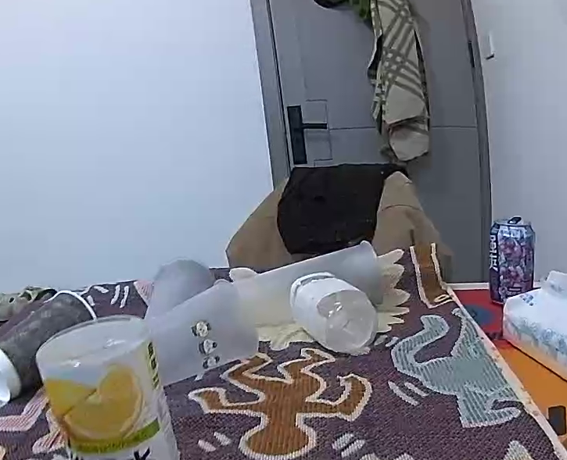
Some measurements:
farther from camera: the spot at (247, 442) than the spot at (120, 225)? True or false?
Answer:
False.
distance from camera to the spot at (264, 264)?
Answer:
1.28 m.
Which one is deeper in the image, the spot at (515, 165) or the spot at (230, 301)?
Answer:
The spot at (515, 165).
Which is nearest the camera out of the spot at (544, 340) and the spot at (307, 194)?
Answer:
The spot at (544, 340).
how far the spot at (120, 225) from the spot at (515, 165)
Answer:
1.61 m.
